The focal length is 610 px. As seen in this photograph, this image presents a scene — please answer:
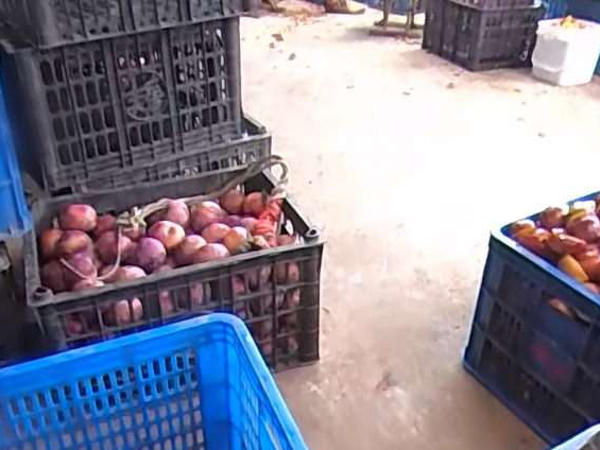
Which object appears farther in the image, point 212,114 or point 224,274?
point 212,114

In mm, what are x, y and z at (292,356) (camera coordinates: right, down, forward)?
(-15, 258, 1204)

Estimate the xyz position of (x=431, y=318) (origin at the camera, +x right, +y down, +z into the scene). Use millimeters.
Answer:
(248, 177, 1164)

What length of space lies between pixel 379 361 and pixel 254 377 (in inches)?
17.45

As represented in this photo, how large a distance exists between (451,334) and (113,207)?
0.699 m

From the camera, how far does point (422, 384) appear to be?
1.120m

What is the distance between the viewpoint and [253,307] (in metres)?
1.080

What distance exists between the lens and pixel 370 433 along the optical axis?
1105 mm

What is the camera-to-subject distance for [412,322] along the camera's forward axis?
1.170 metres

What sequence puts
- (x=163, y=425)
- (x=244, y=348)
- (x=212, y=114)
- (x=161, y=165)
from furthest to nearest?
(x=212, y=114) → (x=161, y=165) → (x=163, y=425) → (x=244, y=348)

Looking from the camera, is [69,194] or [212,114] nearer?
[69,194]

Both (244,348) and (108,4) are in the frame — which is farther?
(108,4)

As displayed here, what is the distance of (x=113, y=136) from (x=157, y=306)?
393 millimetres

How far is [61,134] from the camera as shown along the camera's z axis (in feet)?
3.600

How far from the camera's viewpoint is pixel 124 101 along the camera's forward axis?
4.051ft

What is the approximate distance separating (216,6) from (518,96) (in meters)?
1.677

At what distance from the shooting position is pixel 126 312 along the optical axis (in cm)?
97.5

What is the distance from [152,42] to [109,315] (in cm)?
56.2

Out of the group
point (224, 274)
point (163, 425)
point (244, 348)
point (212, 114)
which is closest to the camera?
point (244, 348)

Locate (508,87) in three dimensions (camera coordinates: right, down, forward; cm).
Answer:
(78.0, -51.6, 232.6)

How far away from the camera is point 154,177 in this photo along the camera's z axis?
1254 mm

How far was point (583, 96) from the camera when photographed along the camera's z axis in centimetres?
219.4

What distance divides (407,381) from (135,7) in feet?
2.735
